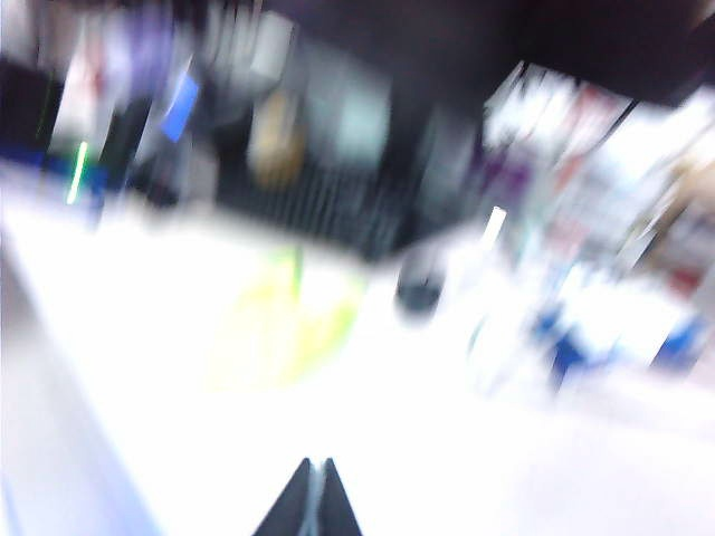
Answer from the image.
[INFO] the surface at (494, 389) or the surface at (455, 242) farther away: The surface at (455, 242).
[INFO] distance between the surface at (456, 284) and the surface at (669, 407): 28cm.
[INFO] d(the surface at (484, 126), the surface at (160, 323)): 52cm.
